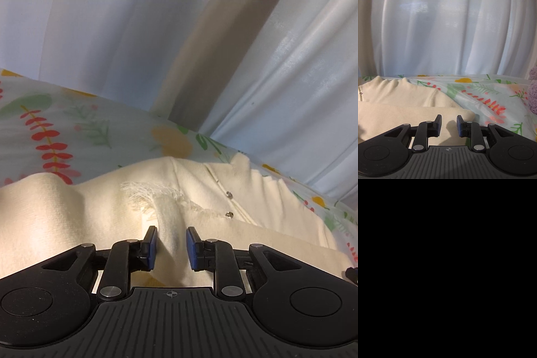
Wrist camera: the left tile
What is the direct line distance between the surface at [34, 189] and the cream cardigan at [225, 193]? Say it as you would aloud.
Twenty-two centimetres
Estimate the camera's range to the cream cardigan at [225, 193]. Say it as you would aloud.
Twenty-seven centimetres
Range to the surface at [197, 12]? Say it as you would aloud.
Twenty-two centimetres
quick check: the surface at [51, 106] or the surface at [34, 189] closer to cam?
The surface at [34, 189]
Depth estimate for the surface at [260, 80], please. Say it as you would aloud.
Thirty-one centimetres
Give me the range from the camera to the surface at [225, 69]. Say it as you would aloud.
Thirty centimetres
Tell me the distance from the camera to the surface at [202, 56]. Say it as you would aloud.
Twenty-seven centimetres
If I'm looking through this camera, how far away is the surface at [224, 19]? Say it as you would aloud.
Twenty-two centimetres
